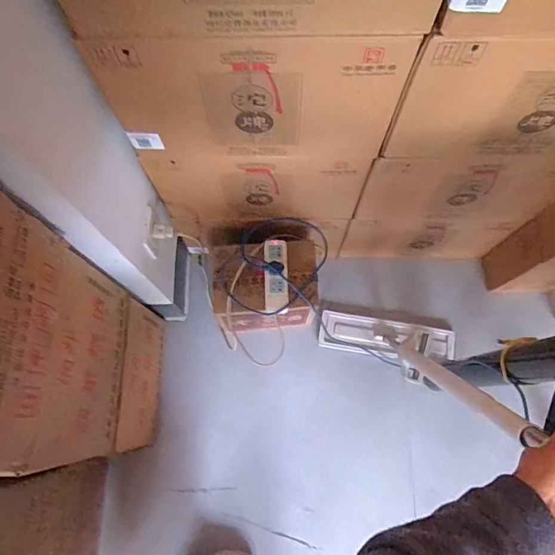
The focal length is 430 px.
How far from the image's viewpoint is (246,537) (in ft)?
3.746

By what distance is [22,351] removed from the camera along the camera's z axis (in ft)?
1.726

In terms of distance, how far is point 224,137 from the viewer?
72.7 cm

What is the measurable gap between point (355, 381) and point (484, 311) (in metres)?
0.452

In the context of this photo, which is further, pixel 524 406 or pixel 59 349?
pixel 524 406

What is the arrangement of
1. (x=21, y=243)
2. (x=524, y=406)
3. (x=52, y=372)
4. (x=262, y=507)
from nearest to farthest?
(x=21, y=243)
(x=52, y=372)
(x=524, y=406)
(x=262, y=507)

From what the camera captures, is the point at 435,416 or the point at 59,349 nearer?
the point at 59,349

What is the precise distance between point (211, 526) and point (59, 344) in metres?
0.776

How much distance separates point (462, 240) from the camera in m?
1.162

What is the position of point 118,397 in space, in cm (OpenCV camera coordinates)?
(-32.5, 24.6, 88.0)

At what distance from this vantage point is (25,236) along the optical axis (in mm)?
540

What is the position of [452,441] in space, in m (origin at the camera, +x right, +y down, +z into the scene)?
(0.467, 0.439, 1.150)

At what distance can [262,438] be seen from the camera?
3.920ft

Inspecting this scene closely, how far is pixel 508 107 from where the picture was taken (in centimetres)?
66.1

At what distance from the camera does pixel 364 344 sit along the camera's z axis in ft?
4.030

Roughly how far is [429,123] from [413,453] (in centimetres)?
87.6

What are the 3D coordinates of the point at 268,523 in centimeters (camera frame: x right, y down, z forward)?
(-2.5, 66.1, 115.7)

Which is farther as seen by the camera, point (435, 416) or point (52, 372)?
point (435, 416)

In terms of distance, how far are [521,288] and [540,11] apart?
85.1 cm

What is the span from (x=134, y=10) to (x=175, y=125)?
8.38 inches

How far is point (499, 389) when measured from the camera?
804mm

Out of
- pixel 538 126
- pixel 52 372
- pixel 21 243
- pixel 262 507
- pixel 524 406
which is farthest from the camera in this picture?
pixel 262 507

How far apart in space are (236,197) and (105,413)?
20.09 inches
